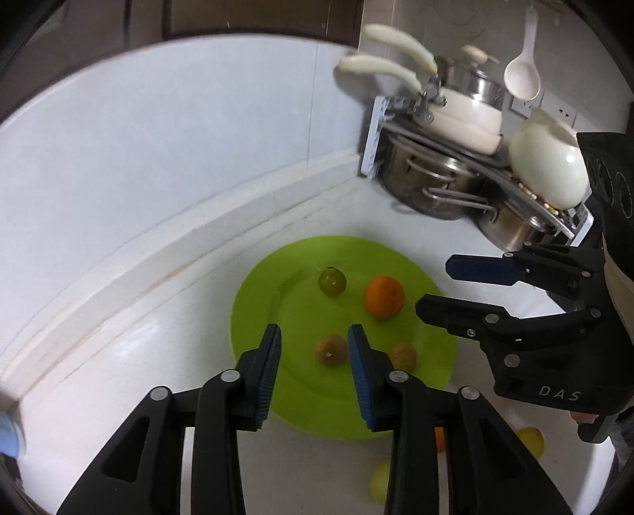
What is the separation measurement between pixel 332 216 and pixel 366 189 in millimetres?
115

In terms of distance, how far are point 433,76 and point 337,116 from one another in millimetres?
175

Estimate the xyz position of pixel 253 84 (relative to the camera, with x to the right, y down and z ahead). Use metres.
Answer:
(-0.066, -0.200, 0.203)

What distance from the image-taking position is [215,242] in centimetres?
28.4

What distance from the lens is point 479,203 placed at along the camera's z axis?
31.0 cm

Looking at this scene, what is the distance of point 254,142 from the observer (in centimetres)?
25.7

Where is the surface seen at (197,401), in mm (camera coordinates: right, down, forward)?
(-41, 46, 68)

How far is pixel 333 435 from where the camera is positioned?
149mm

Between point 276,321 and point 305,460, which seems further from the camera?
point 276,321

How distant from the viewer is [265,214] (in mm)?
326

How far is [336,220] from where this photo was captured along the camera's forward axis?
348mm

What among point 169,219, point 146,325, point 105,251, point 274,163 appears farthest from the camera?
point 274,163

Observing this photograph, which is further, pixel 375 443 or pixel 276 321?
pixel 276 321

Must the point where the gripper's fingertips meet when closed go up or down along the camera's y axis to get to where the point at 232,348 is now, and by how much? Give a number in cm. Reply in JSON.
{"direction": "down", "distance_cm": 3.2}

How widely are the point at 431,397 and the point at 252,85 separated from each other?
297 mm

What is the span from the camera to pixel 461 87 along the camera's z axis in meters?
0.24

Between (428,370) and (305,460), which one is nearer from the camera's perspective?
(305,460)

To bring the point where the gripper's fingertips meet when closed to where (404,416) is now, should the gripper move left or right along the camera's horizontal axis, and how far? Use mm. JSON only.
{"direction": "right", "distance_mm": 26}

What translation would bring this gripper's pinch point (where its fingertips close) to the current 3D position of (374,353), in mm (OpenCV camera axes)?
(25, 0, -38)

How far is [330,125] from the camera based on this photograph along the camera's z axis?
0.33 meters

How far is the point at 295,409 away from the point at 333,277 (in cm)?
12.8

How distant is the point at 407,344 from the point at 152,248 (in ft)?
0.89

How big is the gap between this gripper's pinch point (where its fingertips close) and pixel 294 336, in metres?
0.09

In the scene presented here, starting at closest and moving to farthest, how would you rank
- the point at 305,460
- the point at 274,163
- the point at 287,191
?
1. the point at 305,460
2. the point at 274,163
3. the point at 287,191

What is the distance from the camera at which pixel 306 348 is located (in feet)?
0.69

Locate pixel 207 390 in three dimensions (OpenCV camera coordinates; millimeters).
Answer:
(-35, 40, 68)
